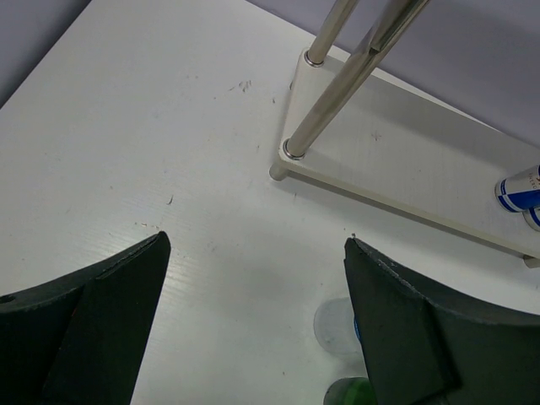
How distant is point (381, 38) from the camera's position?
240 mm

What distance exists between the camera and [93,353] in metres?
0.087

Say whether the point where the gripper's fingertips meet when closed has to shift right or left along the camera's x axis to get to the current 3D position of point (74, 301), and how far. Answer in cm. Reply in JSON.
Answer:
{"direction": "left", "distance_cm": 4.1}

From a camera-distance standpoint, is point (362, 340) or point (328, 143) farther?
point (328, 143)

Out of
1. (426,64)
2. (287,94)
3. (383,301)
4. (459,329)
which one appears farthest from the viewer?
(426,64)

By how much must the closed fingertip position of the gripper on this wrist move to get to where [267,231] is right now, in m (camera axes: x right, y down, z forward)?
(0.004, 0.017, 0.280)

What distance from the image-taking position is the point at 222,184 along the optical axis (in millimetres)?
433

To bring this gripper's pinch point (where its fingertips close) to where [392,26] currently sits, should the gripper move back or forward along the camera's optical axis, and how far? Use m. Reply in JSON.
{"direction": "forward", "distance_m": 0.082}

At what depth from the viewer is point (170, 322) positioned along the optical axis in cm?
36.0

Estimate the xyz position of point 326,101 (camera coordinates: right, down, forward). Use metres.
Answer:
(0.055, -0.098, 0.314)

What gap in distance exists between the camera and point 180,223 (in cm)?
40.0

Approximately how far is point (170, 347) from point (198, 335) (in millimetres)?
31

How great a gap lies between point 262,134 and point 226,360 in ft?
0.983

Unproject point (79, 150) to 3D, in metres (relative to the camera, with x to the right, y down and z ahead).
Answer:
(-0.227, -0.065, 0.393)

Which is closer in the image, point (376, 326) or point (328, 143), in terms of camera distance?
point (376, 326)

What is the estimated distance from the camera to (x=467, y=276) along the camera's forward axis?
504mm

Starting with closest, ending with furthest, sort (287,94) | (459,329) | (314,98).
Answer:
(459,329) < (314,98) < (287,94)

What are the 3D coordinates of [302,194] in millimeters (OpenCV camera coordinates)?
(47, -14, 464)

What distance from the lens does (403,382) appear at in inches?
3.33

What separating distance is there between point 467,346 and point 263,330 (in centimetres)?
35.2

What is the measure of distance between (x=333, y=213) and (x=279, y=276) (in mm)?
123

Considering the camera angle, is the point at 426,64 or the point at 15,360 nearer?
the point at 15,360

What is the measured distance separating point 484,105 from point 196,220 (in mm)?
568

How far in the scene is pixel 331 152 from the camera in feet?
1.384

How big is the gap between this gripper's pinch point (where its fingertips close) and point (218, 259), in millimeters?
260

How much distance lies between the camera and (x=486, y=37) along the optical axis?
501 mm

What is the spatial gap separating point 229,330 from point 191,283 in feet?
0.227
